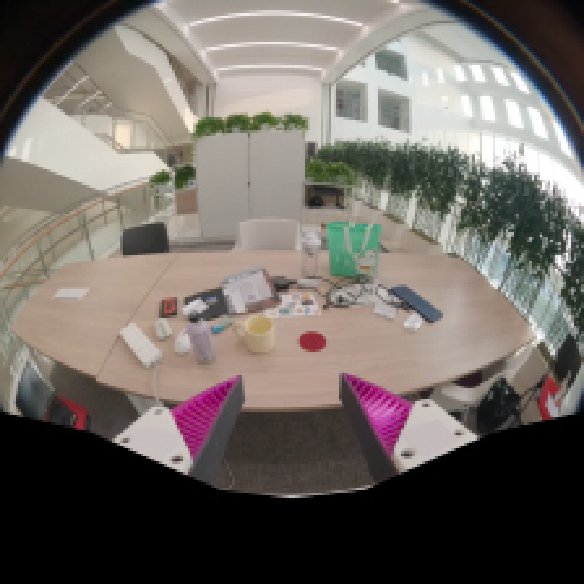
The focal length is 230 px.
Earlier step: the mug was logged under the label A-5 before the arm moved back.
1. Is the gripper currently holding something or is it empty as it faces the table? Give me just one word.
Empty
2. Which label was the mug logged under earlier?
The mug was logged under the label A-5.
3. depth from camera for the point at (228,293)
From where the picture was taken, the point at (228,293) is about 94.8 cm away.
4. Give me the range from the camera to the long oval wooden worktop at (105,355).
In camera coordinates, the long oval wooden worktop at (105,355) has a depth of 57.6 cm.
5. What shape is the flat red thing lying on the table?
Round, like a disc
6. Quick one: depth of the teal bag at (353,246)?
The distance from the camera to the teal bag at (353,246) is 103.1 cm.
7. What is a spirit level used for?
A spirit level is used to check whether a surface is perfectly horizontal or vertical.
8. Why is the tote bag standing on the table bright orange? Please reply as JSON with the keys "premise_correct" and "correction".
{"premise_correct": false, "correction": "The tote bag on the table is green, not orange."}
9. What depth would a depth sensor at the camera report for the flat red disc at (314,340)?
The flat red disc at (314,340) has a depth from the camera of 75.1 cm.
